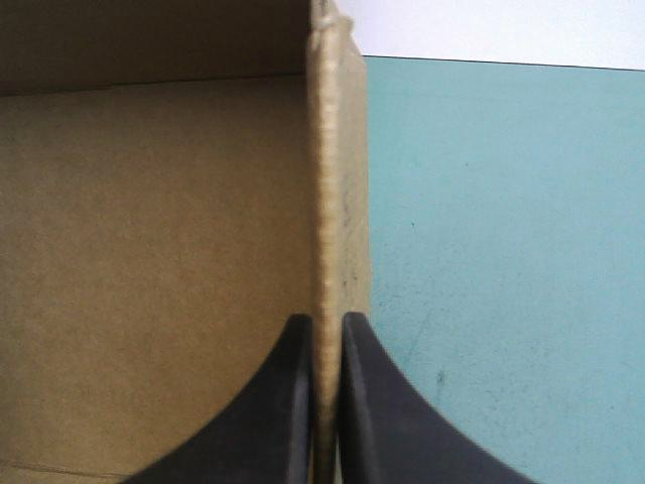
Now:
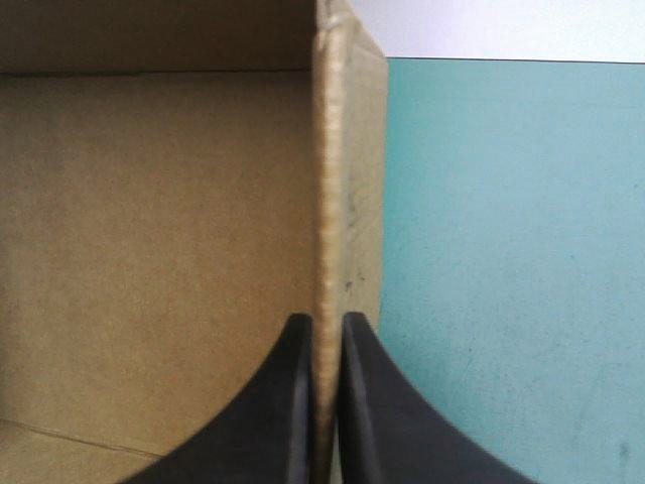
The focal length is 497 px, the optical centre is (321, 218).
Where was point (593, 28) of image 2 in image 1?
[438, 31]
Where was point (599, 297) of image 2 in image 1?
[431, 256]
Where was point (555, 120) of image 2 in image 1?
[406, 109]
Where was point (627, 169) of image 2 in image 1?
[460, 151]
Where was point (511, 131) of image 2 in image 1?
[370, 118]
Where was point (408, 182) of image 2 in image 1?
hidden
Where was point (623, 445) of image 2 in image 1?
[442, 374]
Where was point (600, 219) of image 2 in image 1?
[436, 192]
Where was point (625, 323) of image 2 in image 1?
[450, 276]
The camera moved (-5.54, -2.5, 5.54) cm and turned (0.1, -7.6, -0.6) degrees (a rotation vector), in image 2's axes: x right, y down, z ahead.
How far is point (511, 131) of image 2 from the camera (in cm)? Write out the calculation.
Match in image 1: (370, 118)
Lens distortion: small
Corrected for the turn = (370, 118) rotated by (-0.1, 7.6, 0.6) degrees = (439, 118)
Parallax in x = 439 − 511 = -72 px
Pixels from centre = 439 − 321 = 118 px
Depth = (focal length × move right − pixels from centre × move ahead) / parallax = (497 × (-5.54) − 118 × 5.54) / (-72) = (-2753.38 − 653.72) / (-72) = -3407.1 / (-72) = 47.3 cm
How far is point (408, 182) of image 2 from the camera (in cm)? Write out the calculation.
Match in image 1: hidden, so can't triangulate
Estimated depth ≈ 48.8 cm
